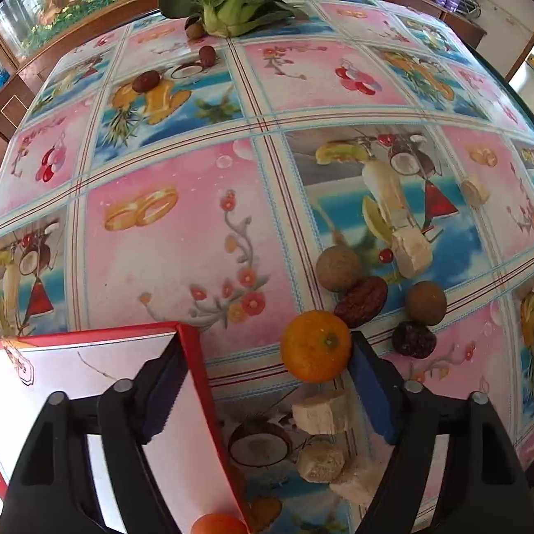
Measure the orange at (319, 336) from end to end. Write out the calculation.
True size ≈ 3.1 cm
Opposite edges: (303, 380), (329, 312)
Size in the image = √((329 - 303)² + (380 - 312)²) = 73 px
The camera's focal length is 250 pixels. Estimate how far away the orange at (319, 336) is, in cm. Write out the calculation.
Depth = focal length × true size / size in the image = 250 × 3.1 / 73 = 10.6 cm
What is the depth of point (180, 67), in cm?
17.4
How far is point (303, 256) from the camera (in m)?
0.13
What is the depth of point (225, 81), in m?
0.17
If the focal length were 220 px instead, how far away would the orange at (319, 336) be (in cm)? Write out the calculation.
Depth = focal length × true size / size in the image = 220 × 3.1 / 73 = 9.3 cm
